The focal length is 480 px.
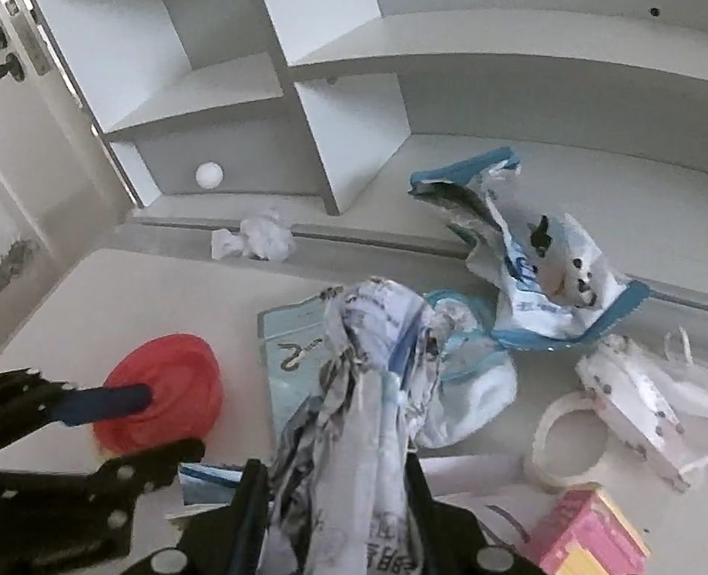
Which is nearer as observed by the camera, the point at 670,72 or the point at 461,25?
the point at 670,72

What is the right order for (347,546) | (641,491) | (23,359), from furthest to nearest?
(23,359)
(641,491)
(347,546)

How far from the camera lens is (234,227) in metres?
0.393

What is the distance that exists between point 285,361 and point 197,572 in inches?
7.31

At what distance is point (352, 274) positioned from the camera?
309mm

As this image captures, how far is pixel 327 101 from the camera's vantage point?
32.7cm

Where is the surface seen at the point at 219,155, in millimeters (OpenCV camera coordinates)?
(-116, -119, 398)

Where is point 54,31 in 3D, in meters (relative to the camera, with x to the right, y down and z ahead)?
(-0.276, -0.260, 0.340)

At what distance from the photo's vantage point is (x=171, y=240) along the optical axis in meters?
0.410

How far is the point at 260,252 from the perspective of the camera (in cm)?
33.8

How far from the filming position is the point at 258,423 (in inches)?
9.34

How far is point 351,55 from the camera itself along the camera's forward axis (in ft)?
0.879

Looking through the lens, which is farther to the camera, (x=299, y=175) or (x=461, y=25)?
(x=299, y=175)

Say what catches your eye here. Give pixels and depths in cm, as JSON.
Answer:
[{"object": "blue packet", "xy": [288, 355], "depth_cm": 25.4}]

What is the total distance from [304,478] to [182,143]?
383 millimetres

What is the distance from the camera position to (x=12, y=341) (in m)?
0.368

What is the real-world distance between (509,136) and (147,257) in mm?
340

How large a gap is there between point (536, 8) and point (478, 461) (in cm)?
33.0
